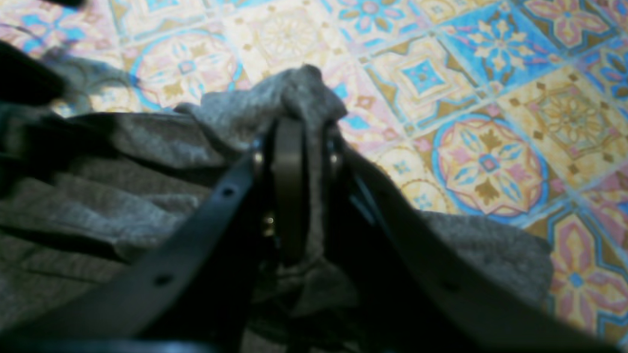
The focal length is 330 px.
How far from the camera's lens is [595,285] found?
22.5 centimetres

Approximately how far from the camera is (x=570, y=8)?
1.122 ft

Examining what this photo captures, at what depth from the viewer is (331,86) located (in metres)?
0.27

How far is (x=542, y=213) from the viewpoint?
24.2cm

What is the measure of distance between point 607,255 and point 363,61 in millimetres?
229

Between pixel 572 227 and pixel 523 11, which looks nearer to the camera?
pixel 572 227

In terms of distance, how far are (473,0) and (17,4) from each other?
43.5 centimetres

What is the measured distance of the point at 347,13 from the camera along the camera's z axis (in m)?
0.31

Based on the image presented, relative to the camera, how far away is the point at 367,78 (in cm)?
27.8

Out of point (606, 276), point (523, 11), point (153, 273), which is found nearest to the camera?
point (153, 273)

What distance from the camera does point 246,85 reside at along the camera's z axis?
0.26 meters

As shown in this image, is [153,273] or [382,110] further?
[382,110]

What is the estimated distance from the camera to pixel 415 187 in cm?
24.0

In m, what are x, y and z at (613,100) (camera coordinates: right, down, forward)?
(0.264, -0.067, 0.294)

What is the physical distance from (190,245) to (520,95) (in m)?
0.31

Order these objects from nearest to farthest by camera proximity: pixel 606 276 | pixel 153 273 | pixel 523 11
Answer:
pixel 153 273
pixel 606 276
pixel 523 11

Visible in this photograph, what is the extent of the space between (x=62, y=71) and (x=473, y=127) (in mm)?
334

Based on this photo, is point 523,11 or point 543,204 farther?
point 523,11

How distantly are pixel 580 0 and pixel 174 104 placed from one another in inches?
16.73

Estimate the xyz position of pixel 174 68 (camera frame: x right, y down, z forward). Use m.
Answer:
(-0.115, -0.089, 0.265)

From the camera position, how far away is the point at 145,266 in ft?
0.20

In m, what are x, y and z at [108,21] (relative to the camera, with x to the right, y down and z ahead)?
(-0.183, -0.138, 0.281)

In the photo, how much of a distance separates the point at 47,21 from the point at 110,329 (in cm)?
34.7
